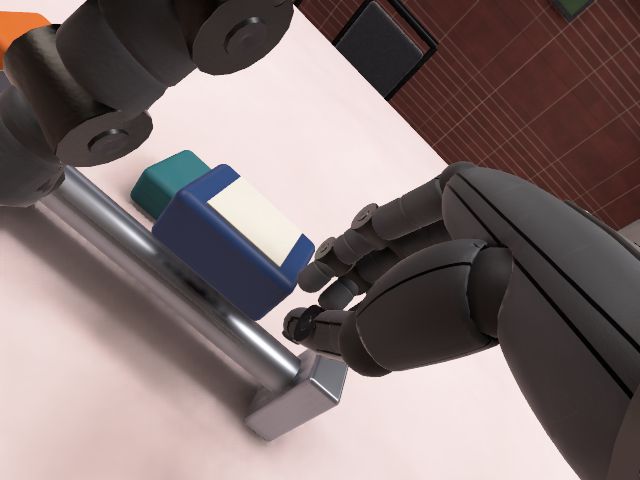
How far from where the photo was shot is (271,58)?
711 mm

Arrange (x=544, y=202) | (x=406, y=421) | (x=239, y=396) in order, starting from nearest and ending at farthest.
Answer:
(x=544, y=202) → (x=239, y=396) → (x=406, y=421)

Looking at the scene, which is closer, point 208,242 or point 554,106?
point 208,242

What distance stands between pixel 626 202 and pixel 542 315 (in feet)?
16.231

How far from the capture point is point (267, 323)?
0.309 meters

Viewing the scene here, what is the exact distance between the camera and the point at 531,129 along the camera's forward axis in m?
3.819

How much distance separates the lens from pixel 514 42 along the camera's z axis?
352.4cm

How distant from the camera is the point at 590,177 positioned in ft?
12.744

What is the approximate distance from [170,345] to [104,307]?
1.79 inches

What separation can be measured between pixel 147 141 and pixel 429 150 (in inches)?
38.96

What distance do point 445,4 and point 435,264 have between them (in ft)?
13.857

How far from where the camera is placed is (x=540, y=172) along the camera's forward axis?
13.065 feet

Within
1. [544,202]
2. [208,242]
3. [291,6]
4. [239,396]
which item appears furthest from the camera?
[239,396]

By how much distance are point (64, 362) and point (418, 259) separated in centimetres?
20.1

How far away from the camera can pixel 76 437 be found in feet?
0.603

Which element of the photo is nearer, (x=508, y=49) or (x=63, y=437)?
(x=63, y=437)

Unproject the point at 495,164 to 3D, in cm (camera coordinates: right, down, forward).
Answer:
(185.8, -79.9, 405.8)

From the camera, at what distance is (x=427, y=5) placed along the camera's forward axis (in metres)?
3.562

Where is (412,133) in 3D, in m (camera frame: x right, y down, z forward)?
(0.281, -0.324, 1.165)

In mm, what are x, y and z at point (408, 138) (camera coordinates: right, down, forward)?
(250, -287, 1084)

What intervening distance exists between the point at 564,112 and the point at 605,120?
0.369 m

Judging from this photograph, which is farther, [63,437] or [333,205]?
[333,205]

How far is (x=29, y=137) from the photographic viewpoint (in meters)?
0.044
